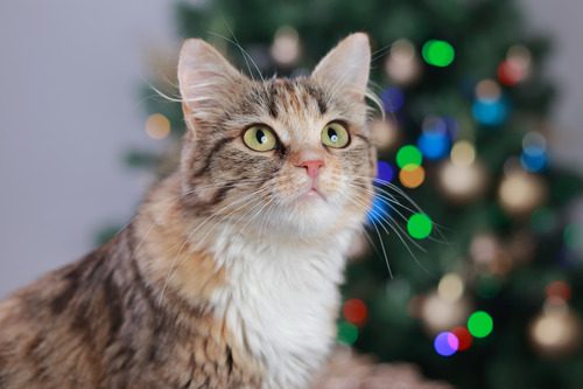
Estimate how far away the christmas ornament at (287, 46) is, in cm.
214.3
